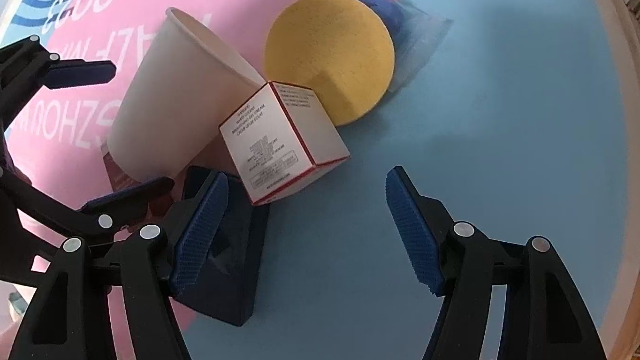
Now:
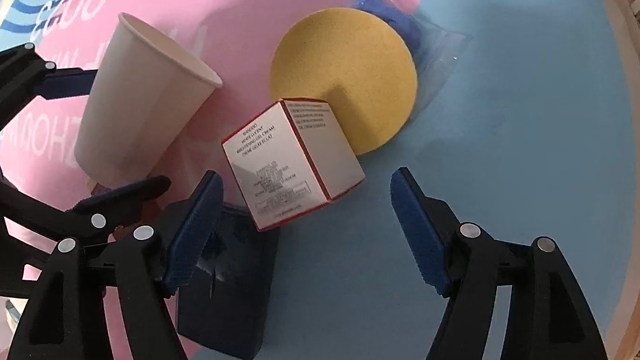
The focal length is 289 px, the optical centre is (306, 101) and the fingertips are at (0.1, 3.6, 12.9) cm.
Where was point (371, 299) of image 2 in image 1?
[357, 269]
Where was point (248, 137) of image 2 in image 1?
[242, 117]
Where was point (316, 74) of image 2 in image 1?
[302, 52]
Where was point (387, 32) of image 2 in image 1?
[367, 12]
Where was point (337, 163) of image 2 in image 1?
[321, 136]
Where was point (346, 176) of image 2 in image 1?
[331, 147]
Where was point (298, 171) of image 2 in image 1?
[286, 142]
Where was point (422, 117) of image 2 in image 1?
[404, 92]
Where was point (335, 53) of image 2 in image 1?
[319, 33]
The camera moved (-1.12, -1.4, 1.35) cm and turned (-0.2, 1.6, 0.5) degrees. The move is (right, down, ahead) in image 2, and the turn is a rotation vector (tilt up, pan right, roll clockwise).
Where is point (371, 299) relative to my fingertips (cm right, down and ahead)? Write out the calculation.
Match in image 1: (357, 269)
Lens distortion: too large to triangulate
Depth by eye ≈ 12.4 cm
Right of the camera ≈ 3.5 cm
Down from the camera ≈ 10.5 cm
From the fingertips = (right, down, depth) - fingertips = (3.5, 10.5, 12.4) - (0.1, 3.6, 12.9) = (3.4, 6.9, -0.5) cm
Between the fingers? no
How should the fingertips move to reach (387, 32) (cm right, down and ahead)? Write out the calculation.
Match in image 1: (367, 12)
Lens distortion: small
With the camera's turn undone = (367, 12) rotated by (0.2, -1.6, -0.5) degrees = (358, 11)
Disparity in x = 358 - 387 = -29 px
Pixels from centre = 358 - 306 = 52 px
Depth = (focal length × move right - pixels from centre × move ahead) / disparity = (289 × (-1.12) - 52 × 1.35) / (-29) = (-323.68 - 70.2) / (-29) = -393.88 / (-29) = 13.6 cm
Right of the camera ≈ 4.0 cm
Down from the camera ≈ -3.4 cm
From the fingertips = (right, down, depth) - fingertips = (4.0, -3.4, 13.6) - (0.1, 3.6, 12.9) = (3.9, -7.0, 0.7) cm
Between the fingers? no
